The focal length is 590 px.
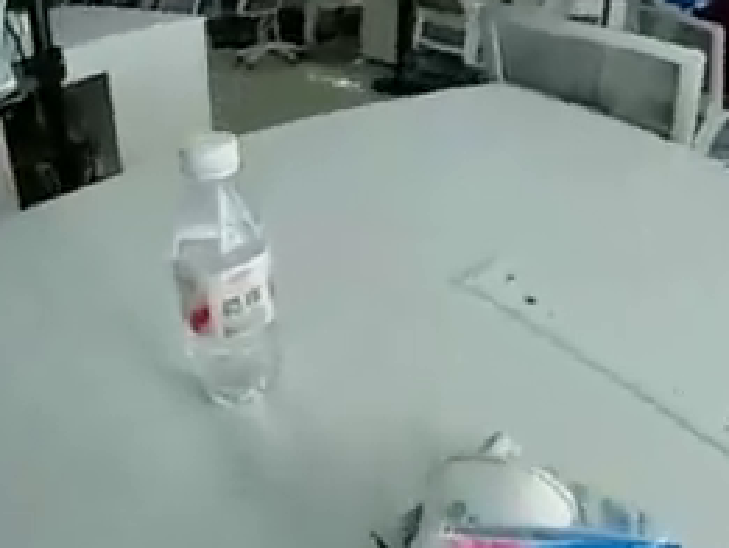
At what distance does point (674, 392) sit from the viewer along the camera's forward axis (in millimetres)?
403

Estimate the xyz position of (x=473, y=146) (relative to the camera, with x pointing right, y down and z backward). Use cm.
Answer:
(15.0, -18.0, -81.0)

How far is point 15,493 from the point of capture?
1.046ft

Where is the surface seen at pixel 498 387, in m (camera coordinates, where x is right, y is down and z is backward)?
(0.096, 0.080, -0.409)

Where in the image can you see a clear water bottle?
(224,306)

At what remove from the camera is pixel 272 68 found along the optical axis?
13.877 ft

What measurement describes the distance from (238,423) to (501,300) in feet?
0.809

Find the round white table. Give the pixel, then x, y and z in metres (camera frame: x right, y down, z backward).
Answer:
(12,501), at (-0.231, 0.139, -0.314)

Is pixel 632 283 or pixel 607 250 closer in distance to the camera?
pixel 632 283

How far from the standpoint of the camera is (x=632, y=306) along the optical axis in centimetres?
49.5

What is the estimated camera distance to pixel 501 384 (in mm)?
411

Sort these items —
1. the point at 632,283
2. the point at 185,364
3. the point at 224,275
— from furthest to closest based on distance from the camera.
the point at 632,283, the point at 185,364, the point at 224,275

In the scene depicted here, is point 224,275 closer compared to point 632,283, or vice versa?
point 224,275

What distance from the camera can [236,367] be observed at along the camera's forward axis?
368 mm

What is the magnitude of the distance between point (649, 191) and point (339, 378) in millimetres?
532

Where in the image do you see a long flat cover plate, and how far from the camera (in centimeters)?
(627, 359), 43.5 centimeters

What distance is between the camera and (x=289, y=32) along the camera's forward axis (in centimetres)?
460.5

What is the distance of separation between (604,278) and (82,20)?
106.73 inches

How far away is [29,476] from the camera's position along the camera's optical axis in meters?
0.331

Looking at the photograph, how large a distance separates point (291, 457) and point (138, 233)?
13.73 inches
